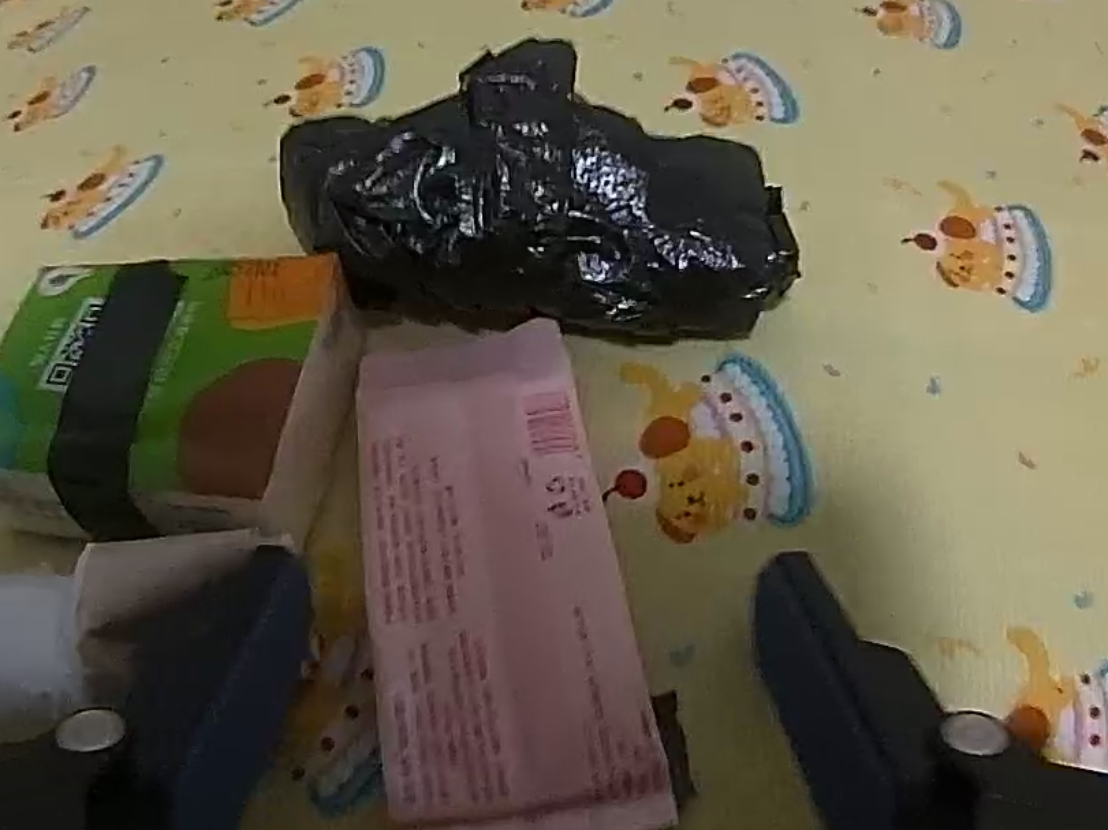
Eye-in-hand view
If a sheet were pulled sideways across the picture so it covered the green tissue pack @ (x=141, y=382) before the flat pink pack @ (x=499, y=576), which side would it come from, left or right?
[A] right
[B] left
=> B
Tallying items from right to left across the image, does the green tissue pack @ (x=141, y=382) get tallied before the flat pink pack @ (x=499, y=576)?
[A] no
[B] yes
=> A
